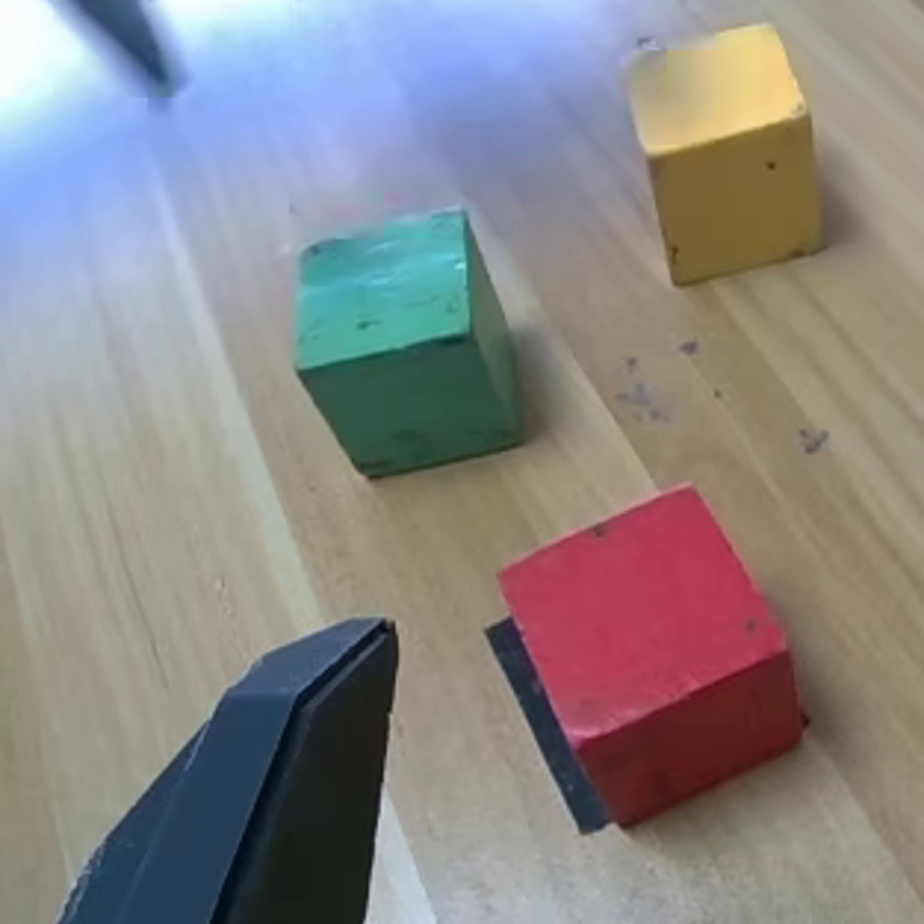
> Any idea how wide the red block at 656,645 is?
0.041 metres
> The matte yellow cube at 721,116 length?
0.056 metres
> Width across the matte yellow cube at 721,116, please.
0.039 metres
> Camera-to-red block at 656,645 range?
0.203 metres
> Depth of the matte yellow cube at 721,116 from the viewer?
0.272 metres
